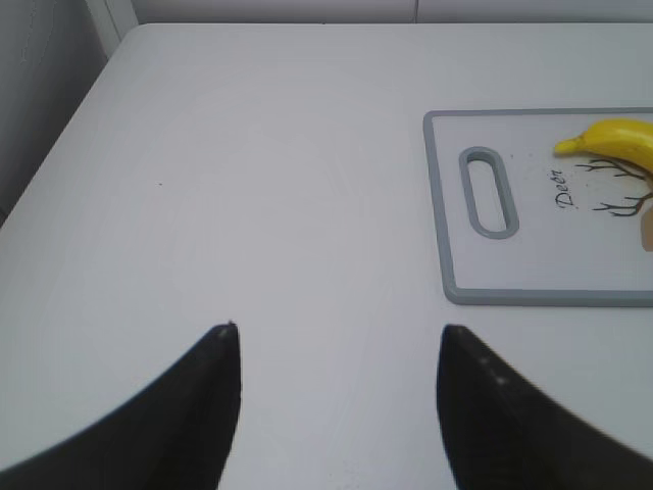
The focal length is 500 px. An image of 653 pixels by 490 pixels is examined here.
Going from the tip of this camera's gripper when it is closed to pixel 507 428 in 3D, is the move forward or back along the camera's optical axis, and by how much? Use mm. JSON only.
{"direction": "back", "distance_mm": 41}

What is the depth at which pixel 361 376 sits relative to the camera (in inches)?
13.50

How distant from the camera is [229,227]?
43.5 cm

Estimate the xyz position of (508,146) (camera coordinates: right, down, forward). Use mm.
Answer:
(171, -80, 479)

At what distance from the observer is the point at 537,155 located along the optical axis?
1.538 ft

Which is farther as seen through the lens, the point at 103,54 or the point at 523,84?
the point at 103,54

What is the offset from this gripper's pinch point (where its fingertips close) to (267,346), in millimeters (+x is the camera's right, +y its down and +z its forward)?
(-46, 51, 240)

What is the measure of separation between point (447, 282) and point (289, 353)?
130 mm

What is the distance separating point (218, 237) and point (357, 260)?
0.397 feet

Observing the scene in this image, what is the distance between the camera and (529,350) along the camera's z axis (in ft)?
1.153

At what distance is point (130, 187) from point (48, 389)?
197mm

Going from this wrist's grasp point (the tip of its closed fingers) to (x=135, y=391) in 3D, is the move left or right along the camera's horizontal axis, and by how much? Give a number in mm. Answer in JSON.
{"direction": "left", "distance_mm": 133}

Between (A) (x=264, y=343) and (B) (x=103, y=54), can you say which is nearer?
(A) (x=264, y=343)

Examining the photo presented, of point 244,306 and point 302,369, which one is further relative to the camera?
point 244,306

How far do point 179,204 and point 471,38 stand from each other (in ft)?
1.331

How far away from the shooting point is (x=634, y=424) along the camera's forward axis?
317mm

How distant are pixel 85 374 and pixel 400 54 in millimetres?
471

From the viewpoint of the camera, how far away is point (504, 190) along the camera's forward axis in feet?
1.451

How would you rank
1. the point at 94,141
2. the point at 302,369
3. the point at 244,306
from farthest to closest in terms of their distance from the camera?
1. the point at 94,141
2. the point at 244,306
3. the point at 302,369

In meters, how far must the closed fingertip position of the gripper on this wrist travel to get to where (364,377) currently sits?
0.233

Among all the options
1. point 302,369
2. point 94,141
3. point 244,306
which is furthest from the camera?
point 94,141

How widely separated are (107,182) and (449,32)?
1.434 feet

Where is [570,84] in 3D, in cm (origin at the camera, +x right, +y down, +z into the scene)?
(25.9, -15.7, 54.3)

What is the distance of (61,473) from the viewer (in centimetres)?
6.2

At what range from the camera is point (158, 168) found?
48.7 cm

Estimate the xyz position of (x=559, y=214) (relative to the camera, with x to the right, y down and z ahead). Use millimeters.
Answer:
(193, -13, 422)

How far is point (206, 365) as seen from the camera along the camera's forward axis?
9.5 centimetres
